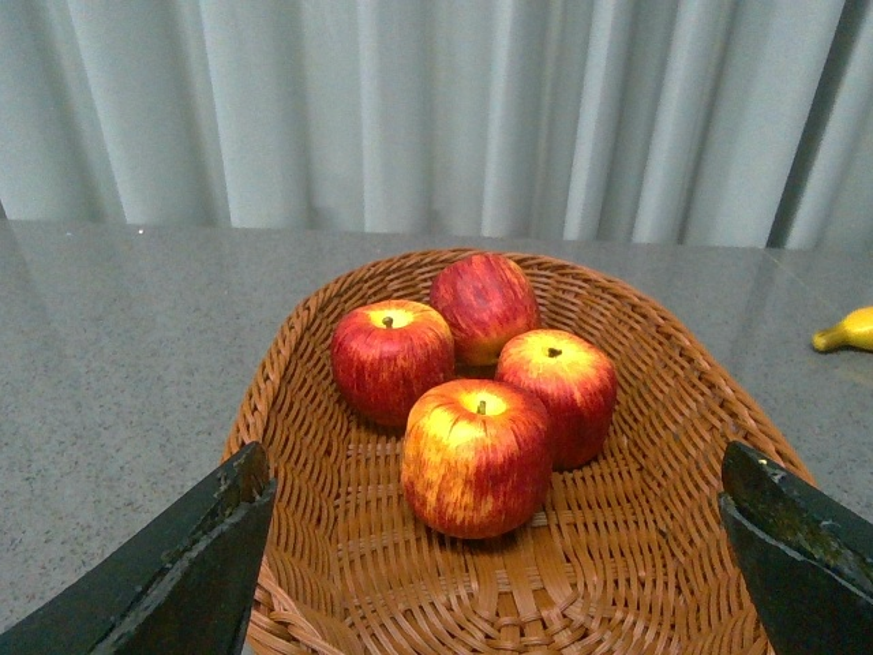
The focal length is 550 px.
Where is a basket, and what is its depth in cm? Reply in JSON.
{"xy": [622, 566], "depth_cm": 24.3}
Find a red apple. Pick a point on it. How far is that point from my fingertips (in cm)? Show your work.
Where the fingertips would meet: at (484, 450), depth ~ 10.2 cm
Red apple: at (392, 348), depth ~ 29.1 cm
Ahead = object depth - fingertip depth = 29.1 - 10.2 = 18.9 cm
Right of the fingertips ~ -3.2 cm
Down from the fingertips ~ -1.4 cm
Straight-line distance = sqrt(ahead**2 + right**2 + down**2) = sqrt(18.9**2 + (-3.2)**2 + (-1.4)**2) = 19.2 cm
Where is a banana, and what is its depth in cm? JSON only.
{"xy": [853, 330], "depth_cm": 42.9}
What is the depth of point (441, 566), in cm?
24.2
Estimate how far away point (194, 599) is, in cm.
7.1
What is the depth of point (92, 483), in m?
0.298
